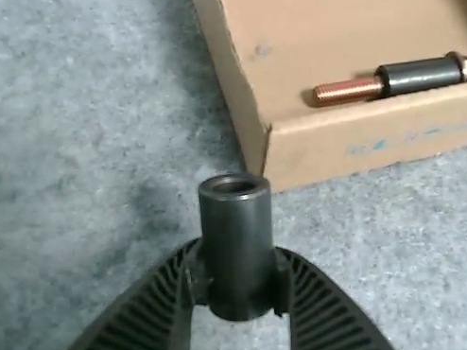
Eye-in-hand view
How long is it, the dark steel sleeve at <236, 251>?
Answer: Roughly 38 mm.
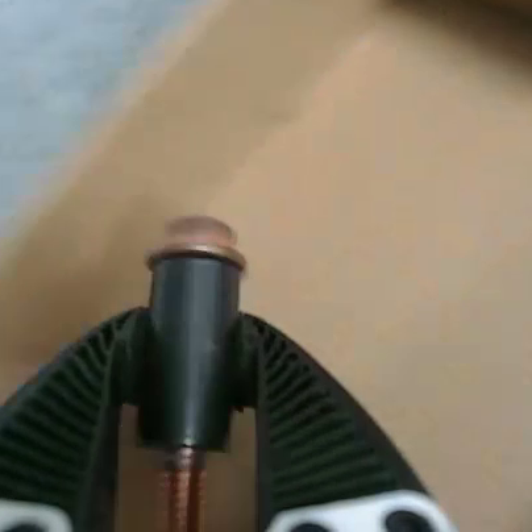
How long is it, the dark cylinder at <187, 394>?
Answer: Roughly 38 mm.
